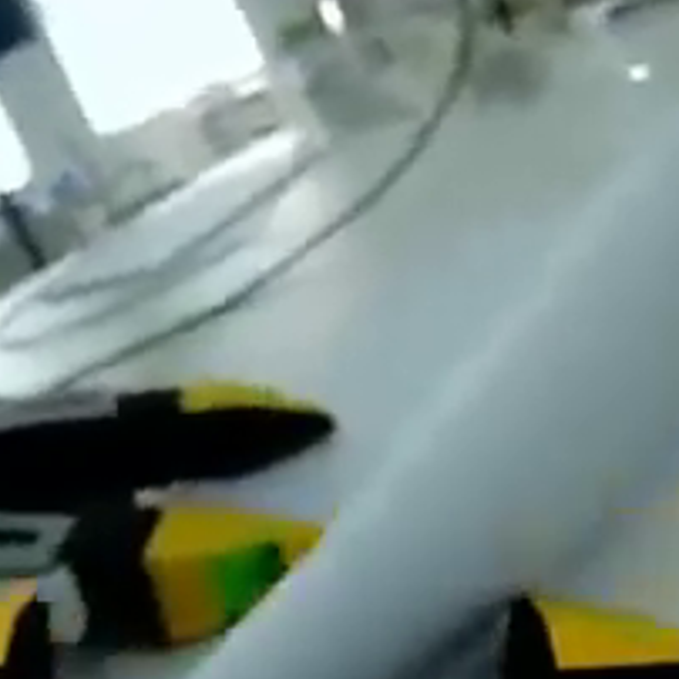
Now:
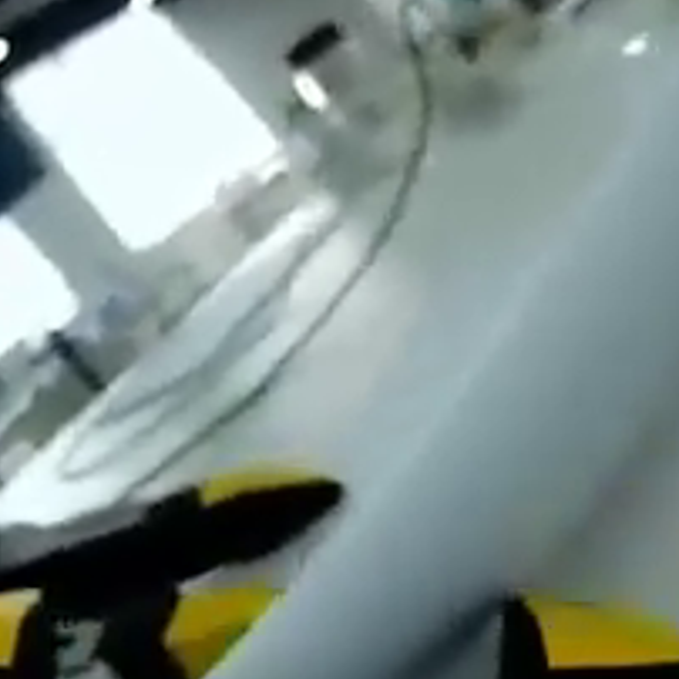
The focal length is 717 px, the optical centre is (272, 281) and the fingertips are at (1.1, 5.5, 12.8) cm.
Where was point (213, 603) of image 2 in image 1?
[189, 527]
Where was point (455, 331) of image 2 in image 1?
[455, 294]
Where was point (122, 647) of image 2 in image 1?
[87, 555]
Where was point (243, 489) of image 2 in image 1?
[228, 403]
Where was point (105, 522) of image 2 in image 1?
[69, 406]
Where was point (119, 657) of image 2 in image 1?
[82, 564]
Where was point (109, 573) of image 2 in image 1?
[70, 464]
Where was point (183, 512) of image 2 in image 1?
[156, 412]
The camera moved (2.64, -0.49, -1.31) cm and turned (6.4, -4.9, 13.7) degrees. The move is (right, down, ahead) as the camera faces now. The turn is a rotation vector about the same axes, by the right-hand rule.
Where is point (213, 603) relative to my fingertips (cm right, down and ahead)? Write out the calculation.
Same point in image 1: (189, 527)
Lens distortion: large, but it mostly cancels out here
With the camera's turn undone = (189, 527) rotated by (-6.4, 4.9, -13.7) degrees = (321, 625)
Parallax in x = 321 − 213 = 108 px
Pixels from centre = 321 − 272 = 49 px
Depth = (focal length × move right − pixels from centre × move ahead) ÷ parallax = (717 × 2.64 − 49 × (-1.31)) ÷ 108 = (1892.88 − (-64.19)) ÷ 108 = 1957.07 ÷ 108 = 18.1 cm
Right of the camera ≈ -1.6 cm
Down from the camera ≈ 8.8 cm
Offset = (right, down, depth) − fingertips = (-1.6, 8.8, 18.1) − (1.1, 5.5, 12.8) = (-2.7, 3.3, 5.3) cm
Between the fingers? no
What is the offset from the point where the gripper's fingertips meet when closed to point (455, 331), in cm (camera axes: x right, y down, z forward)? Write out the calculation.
Same point in image 1: (455, 294)
Lens distortion: small
With the camera's turn undone = (455, 294) rotated by (-6.4, 4.9, -13.7) degrees = (530, 323)
Parallax in x = 530 − 455 = 75 px
Pixels from centre = 530 − 272 = 258 px
Depth = (focal length × move right − pixels from centre × move ahead) ÷ parallax = (717 × 2.64 − 258 × (-1.31)) ÷ 75 = (1892.88 − (-337.98)) ÷ 75 = 2230.86 ÷ 75 = 29.7 cm
Right of the camera ≈ 7.8 cm
Down from the camera ≈ 2.1 cm
Offset = (right, down, depth) − fingertips = (7.8, 2.1, 29.7) − (1.1, 5.5, 12.8) = (6.7, -3.4, 16.9) cm
Between the fingers? no
